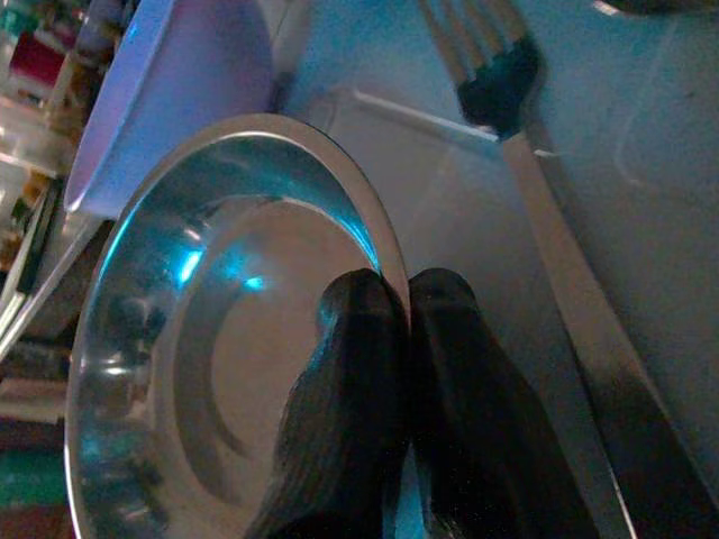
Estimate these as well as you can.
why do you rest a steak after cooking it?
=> so it keeps its juices
Length of the straight line joining point <244, 131> and the fork at <535, 180>? No need to be exact.
=> 3 inches
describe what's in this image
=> Two dark gripper fingers are at the rim of a shiny metal bowl or dish, with a fork to the right, a purple container at the upper left and blurry clutter along the left edge.
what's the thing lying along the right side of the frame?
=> a metal fork
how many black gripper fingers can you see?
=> two
